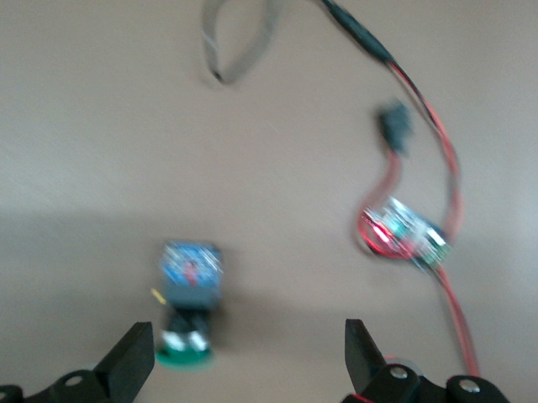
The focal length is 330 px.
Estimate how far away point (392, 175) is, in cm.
25.4
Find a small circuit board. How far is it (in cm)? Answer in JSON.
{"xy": [408, 234], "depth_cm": 24.5}
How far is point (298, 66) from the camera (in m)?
0.249
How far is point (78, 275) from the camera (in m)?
0.229
